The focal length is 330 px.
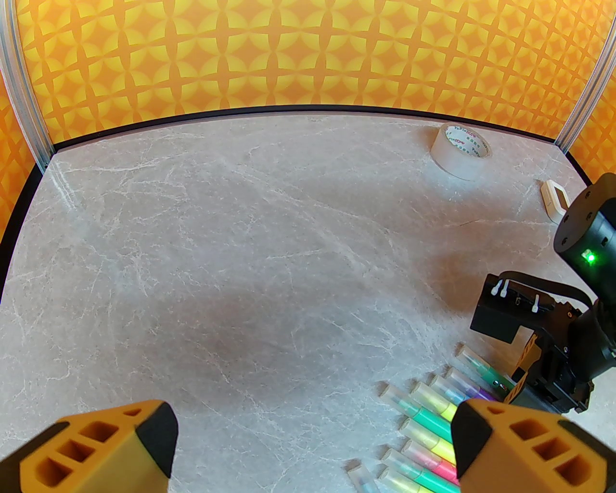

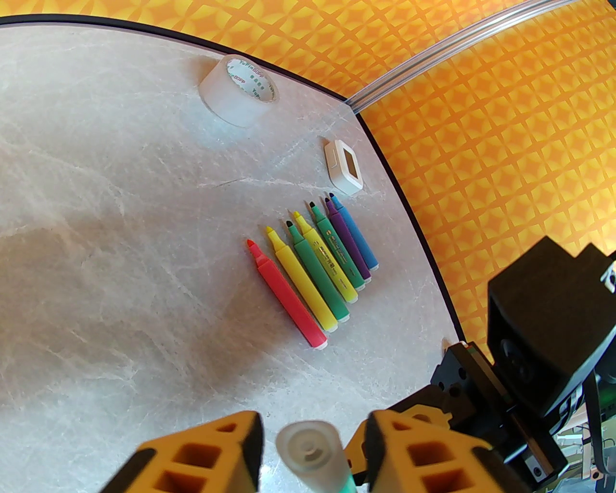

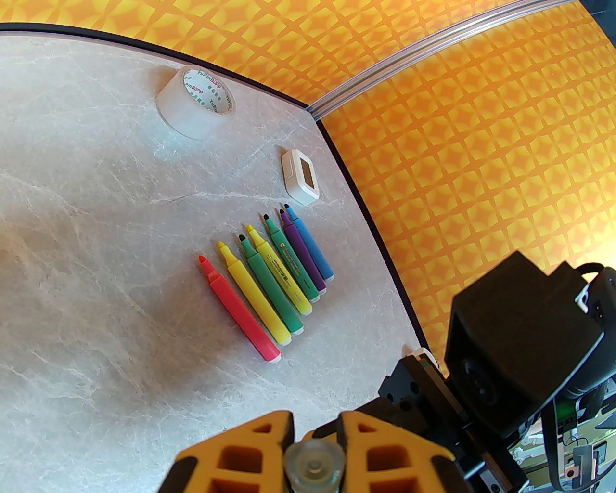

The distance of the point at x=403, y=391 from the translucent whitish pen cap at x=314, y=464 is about 97 mm.
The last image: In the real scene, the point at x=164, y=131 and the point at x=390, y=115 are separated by 581 mm, point to point.
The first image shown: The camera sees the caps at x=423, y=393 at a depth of 257 mm.
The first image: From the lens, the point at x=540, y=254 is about 368 mm away.
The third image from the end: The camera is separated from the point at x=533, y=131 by 590 mm.
